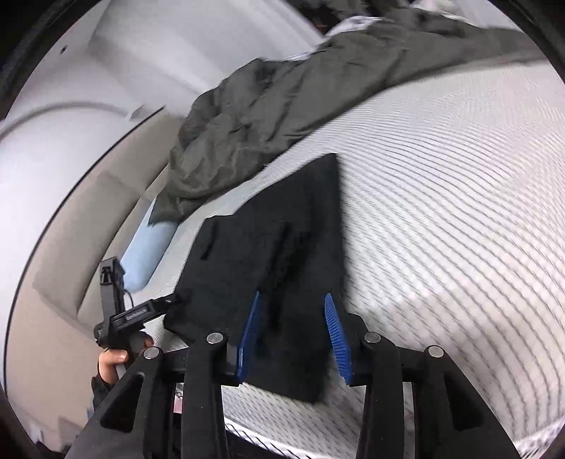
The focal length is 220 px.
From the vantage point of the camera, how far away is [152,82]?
129.3 cm

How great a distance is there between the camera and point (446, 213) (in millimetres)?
144

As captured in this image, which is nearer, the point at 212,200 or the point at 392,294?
the point at 392,294

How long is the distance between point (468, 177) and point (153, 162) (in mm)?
1858

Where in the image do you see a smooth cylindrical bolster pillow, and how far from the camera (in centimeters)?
(148, 254), 80.6 centimeters

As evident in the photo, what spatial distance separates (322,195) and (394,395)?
223mm

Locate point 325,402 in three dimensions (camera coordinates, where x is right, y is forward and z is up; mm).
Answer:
(26, 122, -115)

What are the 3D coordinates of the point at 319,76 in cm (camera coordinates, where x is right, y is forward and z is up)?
(8.6, 47.9, 46.8)

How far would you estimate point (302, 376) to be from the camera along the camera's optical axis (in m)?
0.14

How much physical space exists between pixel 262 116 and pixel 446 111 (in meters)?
0.49

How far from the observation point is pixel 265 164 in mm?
578

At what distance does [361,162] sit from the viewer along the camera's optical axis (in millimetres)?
268

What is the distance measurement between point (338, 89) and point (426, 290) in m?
0.53

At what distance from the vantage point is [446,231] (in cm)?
13.6

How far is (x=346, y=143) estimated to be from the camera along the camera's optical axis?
336mm

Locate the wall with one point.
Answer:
(124, 53)

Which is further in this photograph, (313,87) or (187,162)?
(187,162)

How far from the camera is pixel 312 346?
152mm

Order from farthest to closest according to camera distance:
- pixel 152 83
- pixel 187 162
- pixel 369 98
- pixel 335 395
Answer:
pixel 152 83, pixel 187 162, pixel 369 98, pixel 335 395

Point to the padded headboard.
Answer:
(88, 254)
